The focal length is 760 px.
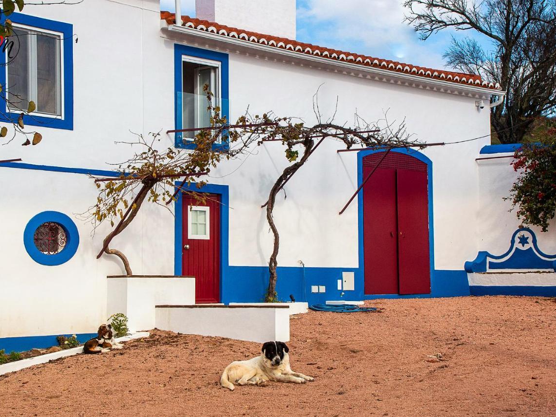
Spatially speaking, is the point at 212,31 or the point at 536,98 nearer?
the point at 212,31

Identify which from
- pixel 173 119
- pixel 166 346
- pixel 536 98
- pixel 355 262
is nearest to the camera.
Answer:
pixel 166 346

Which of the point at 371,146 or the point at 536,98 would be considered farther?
the point at 536,98

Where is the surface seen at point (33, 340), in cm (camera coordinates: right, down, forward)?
(-340, 183, 1055)

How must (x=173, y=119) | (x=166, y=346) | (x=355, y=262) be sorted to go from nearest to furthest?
(x=166, y=346)
(x=173, y=119)
(x=355, y=262)

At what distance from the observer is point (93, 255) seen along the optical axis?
36.8 feet

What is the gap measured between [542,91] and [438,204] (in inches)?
458

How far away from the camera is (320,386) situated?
781 cm

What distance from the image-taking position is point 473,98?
1647 centimetres

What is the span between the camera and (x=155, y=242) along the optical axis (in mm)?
11960

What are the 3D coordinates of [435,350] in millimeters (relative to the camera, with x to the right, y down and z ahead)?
(2030, 1828, 9774)

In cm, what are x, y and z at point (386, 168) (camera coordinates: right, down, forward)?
(217, -79, 1516)

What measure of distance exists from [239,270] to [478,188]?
6.14 metres

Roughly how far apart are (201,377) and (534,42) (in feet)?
69.2

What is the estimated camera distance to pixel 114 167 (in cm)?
1158

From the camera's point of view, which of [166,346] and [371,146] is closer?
[166,346]

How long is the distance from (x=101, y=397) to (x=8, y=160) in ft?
13.4

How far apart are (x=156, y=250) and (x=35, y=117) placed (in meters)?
2.77

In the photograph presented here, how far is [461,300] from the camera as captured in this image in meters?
14.6

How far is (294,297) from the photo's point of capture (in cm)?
1353

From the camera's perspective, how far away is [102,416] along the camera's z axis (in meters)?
6.87

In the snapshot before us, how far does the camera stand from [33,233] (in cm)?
1065

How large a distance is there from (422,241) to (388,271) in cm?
107
